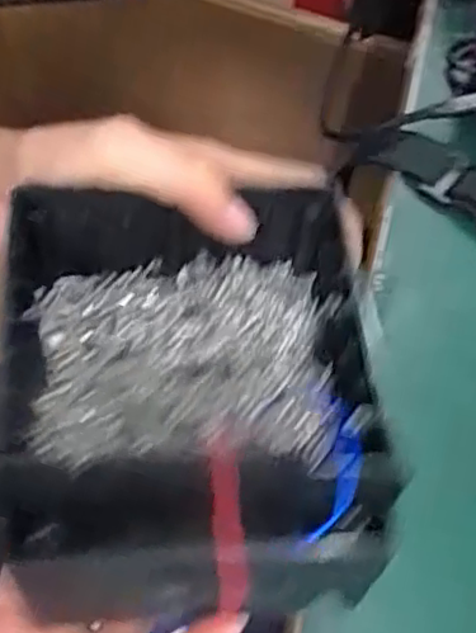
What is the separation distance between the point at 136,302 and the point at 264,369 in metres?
0.058

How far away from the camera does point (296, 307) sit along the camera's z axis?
0.311 m

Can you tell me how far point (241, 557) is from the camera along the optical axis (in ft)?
0.728

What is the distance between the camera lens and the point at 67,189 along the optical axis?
29.3 centimetres

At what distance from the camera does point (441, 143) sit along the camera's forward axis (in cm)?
43.5

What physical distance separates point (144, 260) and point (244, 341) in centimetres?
5.9

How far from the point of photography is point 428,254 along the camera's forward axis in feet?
1.321

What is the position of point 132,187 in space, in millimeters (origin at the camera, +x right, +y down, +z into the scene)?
(-38, -45, 289)

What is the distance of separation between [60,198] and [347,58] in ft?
2.362

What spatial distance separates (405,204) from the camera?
422 millimetres

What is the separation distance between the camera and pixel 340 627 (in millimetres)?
314

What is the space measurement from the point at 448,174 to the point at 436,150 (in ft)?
0.049

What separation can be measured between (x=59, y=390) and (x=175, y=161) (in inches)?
3.58

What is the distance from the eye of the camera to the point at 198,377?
0.277 m

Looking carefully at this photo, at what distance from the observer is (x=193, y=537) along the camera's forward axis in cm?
25.9

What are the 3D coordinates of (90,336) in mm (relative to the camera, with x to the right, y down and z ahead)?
(-55, 8, 297)

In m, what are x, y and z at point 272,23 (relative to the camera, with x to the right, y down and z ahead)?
(0.037, -0.332, 0.961)

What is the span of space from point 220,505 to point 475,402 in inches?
7.32
